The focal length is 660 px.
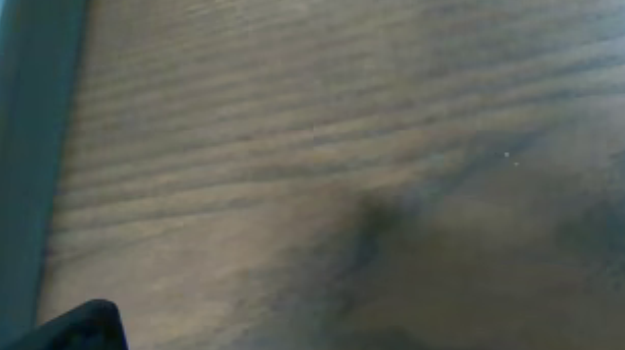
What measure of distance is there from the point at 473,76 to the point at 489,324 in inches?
2.89

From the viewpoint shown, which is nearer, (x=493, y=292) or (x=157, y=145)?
(x=493, y=292)

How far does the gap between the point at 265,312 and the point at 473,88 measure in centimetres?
9.0

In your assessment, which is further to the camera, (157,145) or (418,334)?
(157,145)

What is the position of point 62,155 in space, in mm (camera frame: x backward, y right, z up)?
(-249, -84, 8)

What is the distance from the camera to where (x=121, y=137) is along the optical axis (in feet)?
0.796

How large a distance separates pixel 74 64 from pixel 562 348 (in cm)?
19.4

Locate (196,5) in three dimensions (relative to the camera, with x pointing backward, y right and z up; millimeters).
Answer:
(-248, -41, 62)

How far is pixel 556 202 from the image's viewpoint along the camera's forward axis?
0.177m

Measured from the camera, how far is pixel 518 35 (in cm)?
19.5

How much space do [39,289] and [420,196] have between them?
127 millimetres

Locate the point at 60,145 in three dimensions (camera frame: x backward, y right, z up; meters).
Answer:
(-0.249, -0.085, 0.011)

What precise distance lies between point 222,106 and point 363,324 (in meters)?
0.088

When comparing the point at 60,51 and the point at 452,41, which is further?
the point at 60,51

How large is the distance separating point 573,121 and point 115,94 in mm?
159

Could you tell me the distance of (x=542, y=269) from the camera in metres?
0.174

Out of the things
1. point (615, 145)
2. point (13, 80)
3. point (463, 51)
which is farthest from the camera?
point (13, 80)

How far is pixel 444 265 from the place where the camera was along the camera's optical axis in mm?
185

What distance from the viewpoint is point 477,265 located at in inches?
7.14

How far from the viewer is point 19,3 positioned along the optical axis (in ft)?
0.730

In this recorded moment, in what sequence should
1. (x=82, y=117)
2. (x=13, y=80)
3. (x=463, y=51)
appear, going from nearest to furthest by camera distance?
(x=463, y=51) → (x=13, y=80) → (x=82, y=117)

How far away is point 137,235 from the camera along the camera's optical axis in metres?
0.228

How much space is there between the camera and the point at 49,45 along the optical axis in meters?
0.248
